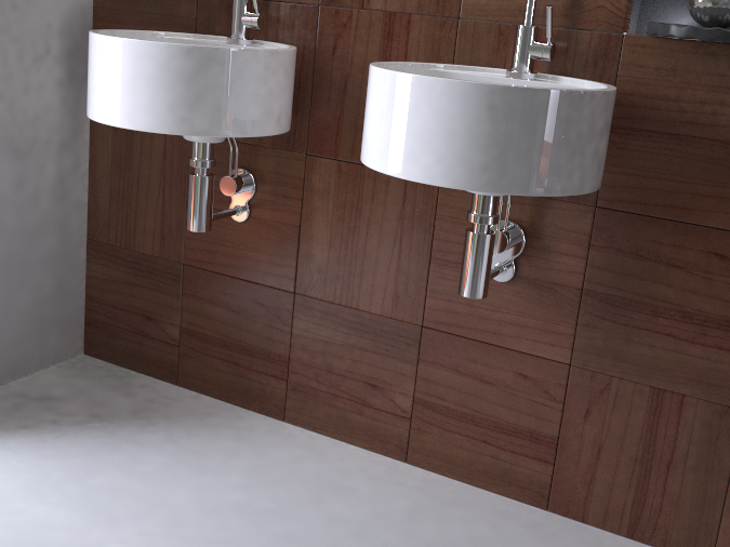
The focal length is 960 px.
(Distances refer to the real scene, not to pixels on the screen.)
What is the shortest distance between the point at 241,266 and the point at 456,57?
71 centimetres

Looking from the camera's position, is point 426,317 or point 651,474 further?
point 426,317

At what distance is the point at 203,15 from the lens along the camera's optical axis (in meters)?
2.13

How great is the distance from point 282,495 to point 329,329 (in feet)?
1.29

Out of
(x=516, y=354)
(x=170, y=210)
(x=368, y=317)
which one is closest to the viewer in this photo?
(x=516, y=354)

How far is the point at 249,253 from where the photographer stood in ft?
7.21

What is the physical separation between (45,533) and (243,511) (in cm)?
37

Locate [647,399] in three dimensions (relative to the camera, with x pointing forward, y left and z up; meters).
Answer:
(1.84, -0.53, -0.24)

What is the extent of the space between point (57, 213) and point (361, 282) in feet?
2.63

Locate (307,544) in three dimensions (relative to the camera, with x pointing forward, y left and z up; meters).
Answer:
(1.77, 0.11, -0.50)

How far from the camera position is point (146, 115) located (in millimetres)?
1743

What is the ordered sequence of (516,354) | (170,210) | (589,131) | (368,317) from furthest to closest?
(170,210) → (368,317) → (516,354) → (589,131)

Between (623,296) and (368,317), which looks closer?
(623,296)

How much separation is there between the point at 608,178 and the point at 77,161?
1287 mm

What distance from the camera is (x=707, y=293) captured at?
5.75 feet

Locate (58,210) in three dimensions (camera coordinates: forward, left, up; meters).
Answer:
(2.32, 0.75, 0.16)

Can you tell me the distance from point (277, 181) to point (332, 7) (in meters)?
0.40

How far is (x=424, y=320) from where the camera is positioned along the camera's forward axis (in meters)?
2.03

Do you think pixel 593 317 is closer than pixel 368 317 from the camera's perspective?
Yes

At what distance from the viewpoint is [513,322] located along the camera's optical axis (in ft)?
6.35

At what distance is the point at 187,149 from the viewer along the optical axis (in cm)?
222

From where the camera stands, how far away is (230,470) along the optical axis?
2003mm

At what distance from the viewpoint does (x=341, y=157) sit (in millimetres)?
2039
